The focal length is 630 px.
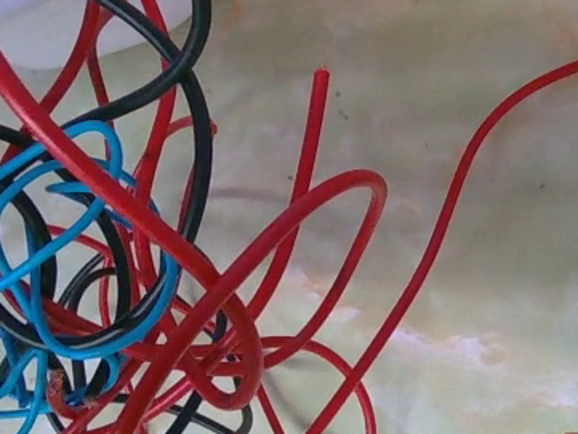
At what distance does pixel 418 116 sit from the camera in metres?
0.20

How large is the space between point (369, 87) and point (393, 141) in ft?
0.07

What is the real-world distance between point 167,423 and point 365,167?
0.408 feet

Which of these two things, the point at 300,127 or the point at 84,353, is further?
the point at 300,127

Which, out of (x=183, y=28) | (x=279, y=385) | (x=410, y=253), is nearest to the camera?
(x=410, y=253)

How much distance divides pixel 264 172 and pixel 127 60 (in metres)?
0.10

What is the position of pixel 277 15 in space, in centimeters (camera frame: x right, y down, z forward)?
(-0.4, -7.9, 24.7)

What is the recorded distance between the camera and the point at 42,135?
0.09m

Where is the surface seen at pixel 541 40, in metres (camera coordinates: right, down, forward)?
(0.078, -0.054, 0.185)

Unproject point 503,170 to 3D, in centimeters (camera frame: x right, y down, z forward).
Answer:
(6.6, -1.4, 18.6)

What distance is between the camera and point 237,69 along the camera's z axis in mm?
254

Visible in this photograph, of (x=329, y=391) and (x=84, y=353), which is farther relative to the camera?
(x=329, y=391)

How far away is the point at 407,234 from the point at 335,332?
0.136 feet

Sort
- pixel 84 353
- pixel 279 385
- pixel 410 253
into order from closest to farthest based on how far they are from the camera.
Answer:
pixel 84 353, pixel 410 253, pixel 279 385

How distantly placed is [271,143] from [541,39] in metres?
0.10

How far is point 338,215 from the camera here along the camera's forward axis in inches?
8.54

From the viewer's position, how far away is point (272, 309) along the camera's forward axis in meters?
0.23

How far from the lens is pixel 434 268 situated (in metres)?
0.19

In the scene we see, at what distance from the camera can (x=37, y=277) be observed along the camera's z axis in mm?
123

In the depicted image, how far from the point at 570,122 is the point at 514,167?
0.02m

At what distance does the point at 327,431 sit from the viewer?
0.676 ft

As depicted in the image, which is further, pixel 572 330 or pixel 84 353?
pixel 572 330

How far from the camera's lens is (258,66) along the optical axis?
249 millimetres
